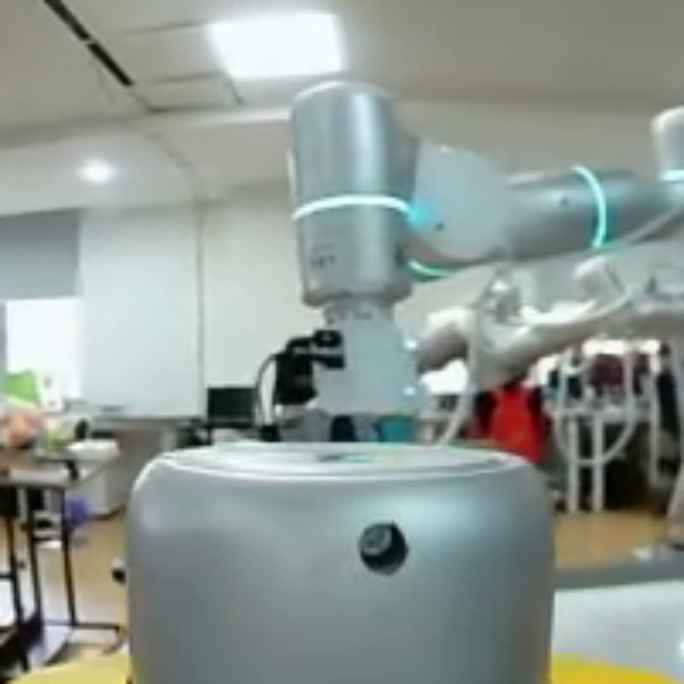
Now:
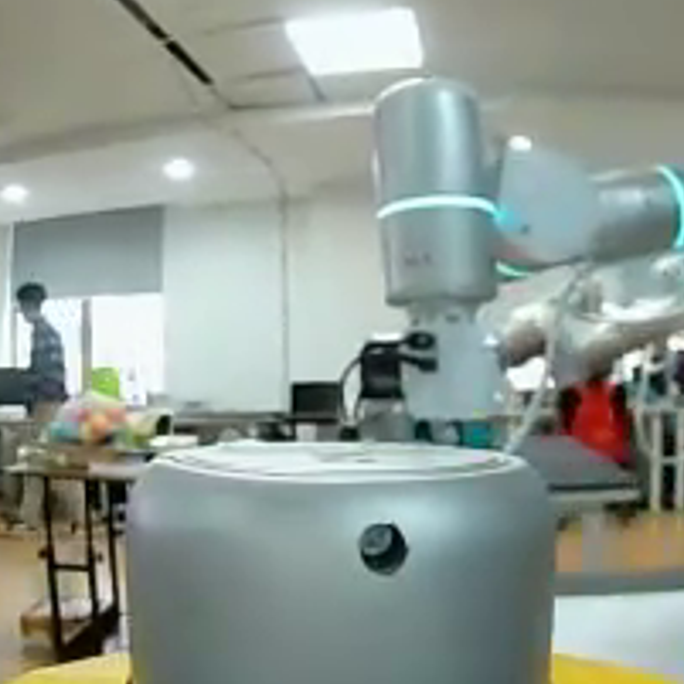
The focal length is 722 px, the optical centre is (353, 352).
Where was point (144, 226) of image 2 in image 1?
[61, 229]
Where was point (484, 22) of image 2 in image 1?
[408, 27]
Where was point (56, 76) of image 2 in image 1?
out of view
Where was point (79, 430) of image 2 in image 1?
[0, 435]
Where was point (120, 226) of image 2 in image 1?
[38, 229]
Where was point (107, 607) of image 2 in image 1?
[31, 615]
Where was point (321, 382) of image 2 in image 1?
[237, 387]
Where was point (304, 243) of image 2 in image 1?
[220, 246]
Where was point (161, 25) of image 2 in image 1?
[84, 25]
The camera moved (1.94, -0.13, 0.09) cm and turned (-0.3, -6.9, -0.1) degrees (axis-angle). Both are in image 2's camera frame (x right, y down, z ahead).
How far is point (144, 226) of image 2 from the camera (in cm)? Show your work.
In image 1: (61, 229)
Lens distortion: too large to triangulate
Depth by eye ≈ 519.4 cm
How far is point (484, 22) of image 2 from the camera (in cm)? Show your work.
In image 1: (408, 27)
Lens distortion: too large to triangulate
Depth by eye ≈ 312.4 cm
